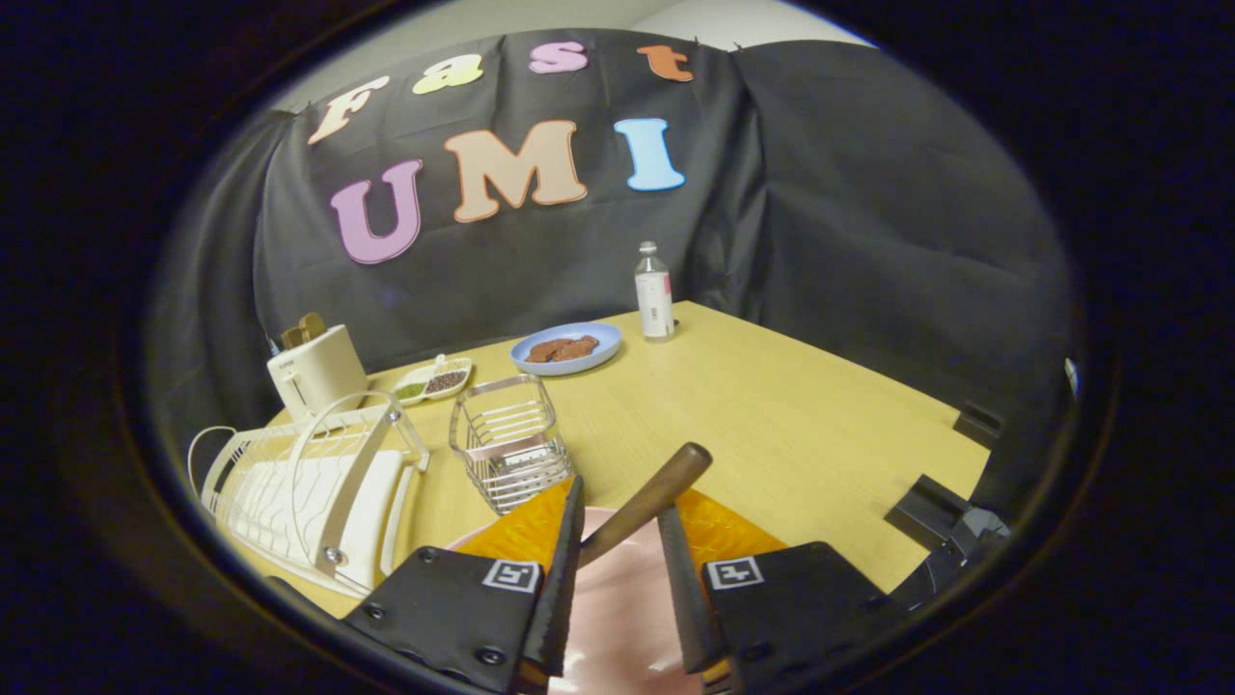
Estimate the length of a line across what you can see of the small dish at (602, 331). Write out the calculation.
Physical size ≈ 20.5 cm
Edges: (514, 362), (621, 335)
Size in the image = √((621 − 514)² + (362 − 335)²) = 110 px
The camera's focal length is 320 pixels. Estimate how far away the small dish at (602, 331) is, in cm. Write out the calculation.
Depth = focal length × physical size / size in the image = 320 × 20.5 / 110 = 59.6 cm
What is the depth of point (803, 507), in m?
0.19
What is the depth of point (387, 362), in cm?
75.1
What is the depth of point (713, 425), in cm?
32.7
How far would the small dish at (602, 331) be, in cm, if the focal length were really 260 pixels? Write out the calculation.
Depth = focal length × physical size / size in the image = 260 × 20.5 / 110 = 48.5 cm
